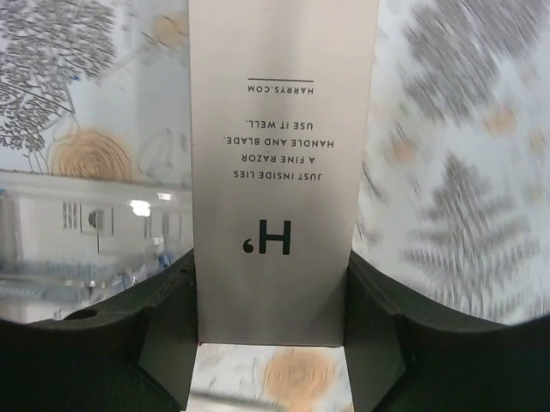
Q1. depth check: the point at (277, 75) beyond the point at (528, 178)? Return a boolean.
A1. false

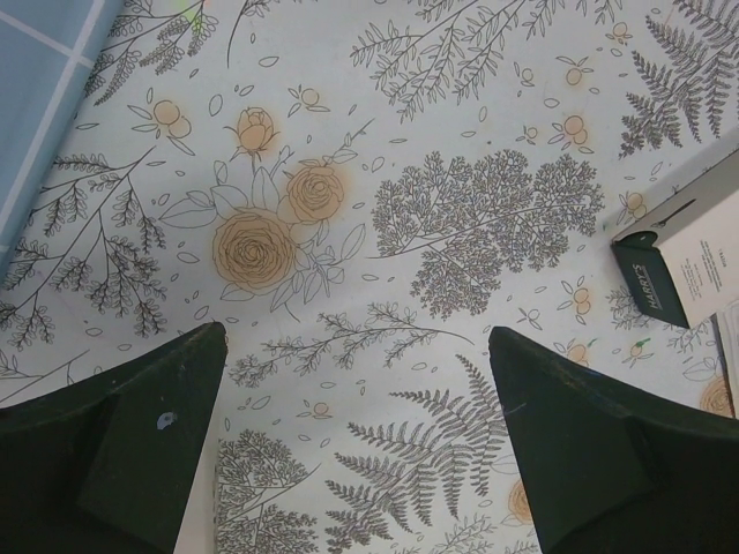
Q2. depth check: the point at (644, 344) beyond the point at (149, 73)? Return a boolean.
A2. true

